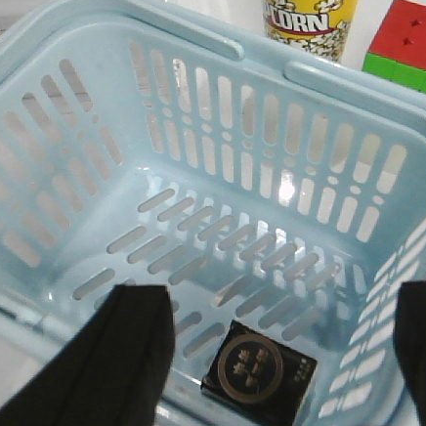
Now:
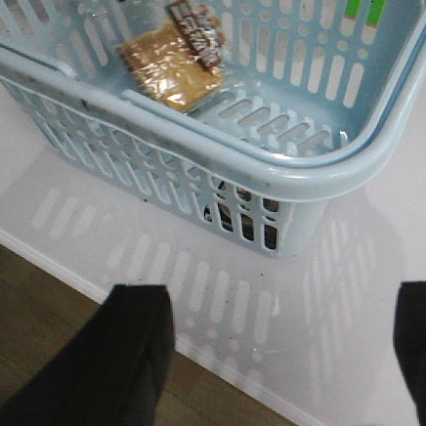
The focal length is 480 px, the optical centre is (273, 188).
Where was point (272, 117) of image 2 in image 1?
[277, 247]
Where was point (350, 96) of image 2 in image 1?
[364, 232]
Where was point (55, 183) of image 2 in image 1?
hidden
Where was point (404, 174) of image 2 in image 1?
out of view
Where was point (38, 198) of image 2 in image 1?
[18, 358]
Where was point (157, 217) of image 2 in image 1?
hidden
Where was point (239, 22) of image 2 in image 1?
[240, 154]
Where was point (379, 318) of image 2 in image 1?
out of view
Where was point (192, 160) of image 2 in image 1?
out of view
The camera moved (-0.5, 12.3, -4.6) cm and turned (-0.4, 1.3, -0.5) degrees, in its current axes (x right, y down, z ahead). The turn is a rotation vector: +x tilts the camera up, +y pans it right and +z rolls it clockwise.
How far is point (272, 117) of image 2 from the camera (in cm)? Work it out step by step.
In image 1: (277, 247)
Lens distortion: small
With the camera's turn undone = (277, 247) rotated by (0.4, -1.3, 0.5) degrees = (266, 244)
Shift in y = 244 - 117 = 127 px
Pixels from centre = 244 - 188 = 56 px
Depth = (focal length · move down - pixels from centre · move ahead) / shift = (480 · 12.3 - 56 · (-4.6)) / 127 = (5904 - (-257.6)) / 127 = 6161.6 / 127 = 48.5 cm
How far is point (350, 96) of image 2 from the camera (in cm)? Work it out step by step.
In image 1: (364, 232)
Lens distortion: small
With the camera's turn undone = (364, 232) rotated by (0.4, -1.3, 0.5) degrees = (352, 229)
Shift in y = 229 - 96 = 133 px
Pixels from centre = 229 - 188 = 41 px
Depth = (focal length · move down - pixels from centre · move ahead) / shift = (480 · 12.3 - 41 · (-4.6)) / 133 = (5904 - (-188.6)) / 133 = 6092.6 / 133 = 45.8 cm
